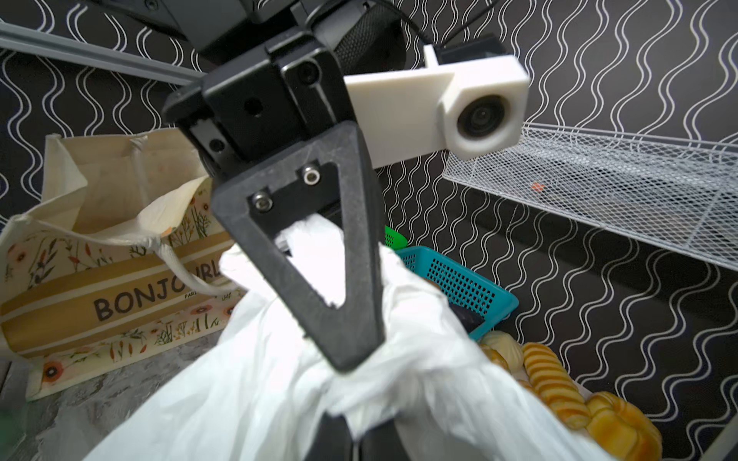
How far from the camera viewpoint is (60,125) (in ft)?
1.404

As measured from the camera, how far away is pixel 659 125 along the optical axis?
39.5 cm

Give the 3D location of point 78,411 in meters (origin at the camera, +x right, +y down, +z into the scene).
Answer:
(-0.336, 0.215, 0.313)

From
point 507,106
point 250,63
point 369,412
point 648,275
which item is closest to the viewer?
point 369,412

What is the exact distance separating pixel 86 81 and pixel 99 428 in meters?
0.491

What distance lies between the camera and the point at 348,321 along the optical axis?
0.075 m

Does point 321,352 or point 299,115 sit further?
point 299,115

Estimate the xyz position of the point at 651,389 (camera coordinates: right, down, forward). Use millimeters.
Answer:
(477, 250, 415)

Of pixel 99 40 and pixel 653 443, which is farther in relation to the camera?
pixel 99 40

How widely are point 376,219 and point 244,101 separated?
6.4 centimetres

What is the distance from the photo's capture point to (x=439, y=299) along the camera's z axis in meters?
0.085

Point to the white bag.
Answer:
(239, 398)

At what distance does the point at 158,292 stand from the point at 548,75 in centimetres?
75.1

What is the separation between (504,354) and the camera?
19.14 inches

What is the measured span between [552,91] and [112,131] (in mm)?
825

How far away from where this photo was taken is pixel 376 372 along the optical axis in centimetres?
7.0

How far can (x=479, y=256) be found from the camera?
615 mm

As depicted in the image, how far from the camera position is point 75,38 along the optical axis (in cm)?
40.3
